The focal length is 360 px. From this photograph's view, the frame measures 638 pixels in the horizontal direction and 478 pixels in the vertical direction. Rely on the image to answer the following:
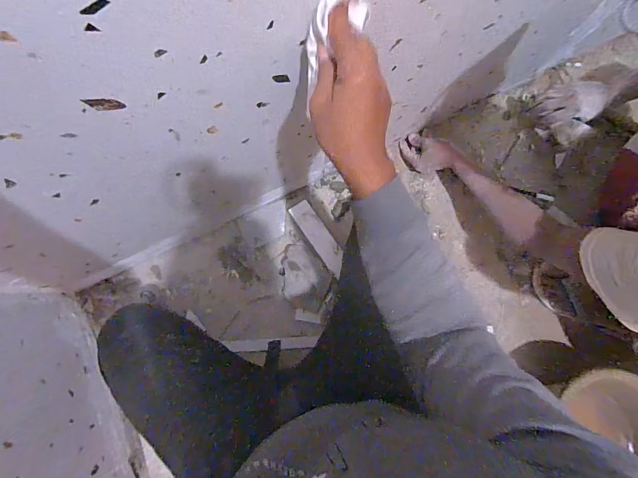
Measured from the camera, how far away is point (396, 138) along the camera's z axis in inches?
32.49

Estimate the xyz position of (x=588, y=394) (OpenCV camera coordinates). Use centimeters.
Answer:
(53.3, 30.8, 70.3)

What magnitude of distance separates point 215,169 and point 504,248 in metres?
0.63

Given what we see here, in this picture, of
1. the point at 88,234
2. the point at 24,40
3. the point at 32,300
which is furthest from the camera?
the point at 32,300

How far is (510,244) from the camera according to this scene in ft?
2.56

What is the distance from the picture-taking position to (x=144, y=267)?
0.78 meters

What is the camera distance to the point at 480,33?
20.77 inches

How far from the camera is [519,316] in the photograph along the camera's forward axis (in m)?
0.80

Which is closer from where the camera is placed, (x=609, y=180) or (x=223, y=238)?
(x=609, y=180)

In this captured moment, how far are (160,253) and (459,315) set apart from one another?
64.9 centimetres

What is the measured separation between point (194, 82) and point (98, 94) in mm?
83

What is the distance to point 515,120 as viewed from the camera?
0.85 meters

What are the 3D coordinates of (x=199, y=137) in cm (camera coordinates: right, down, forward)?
(-14.5, -12.4, 43.2)

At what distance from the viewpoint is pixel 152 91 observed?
326mm

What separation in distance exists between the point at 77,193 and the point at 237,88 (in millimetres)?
231

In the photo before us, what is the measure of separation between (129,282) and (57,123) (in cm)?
57.2

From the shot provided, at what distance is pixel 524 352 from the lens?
0.80m

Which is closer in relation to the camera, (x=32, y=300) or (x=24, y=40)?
(x=24, y=40)

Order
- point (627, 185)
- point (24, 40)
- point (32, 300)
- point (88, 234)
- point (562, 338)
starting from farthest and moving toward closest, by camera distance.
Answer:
point (562, 338) > point (32, 300) > point (88, 234) > point (627, 185) > point (24, 40)

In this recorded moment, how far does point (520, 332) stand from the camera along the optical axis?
2.612 ft

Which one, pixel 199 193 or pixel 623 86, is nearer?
pixel 199 193

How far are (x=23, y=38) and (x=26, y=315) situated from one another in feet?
1.83

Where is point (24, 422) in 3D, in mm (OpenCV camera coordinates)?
(-440, 274, 531)
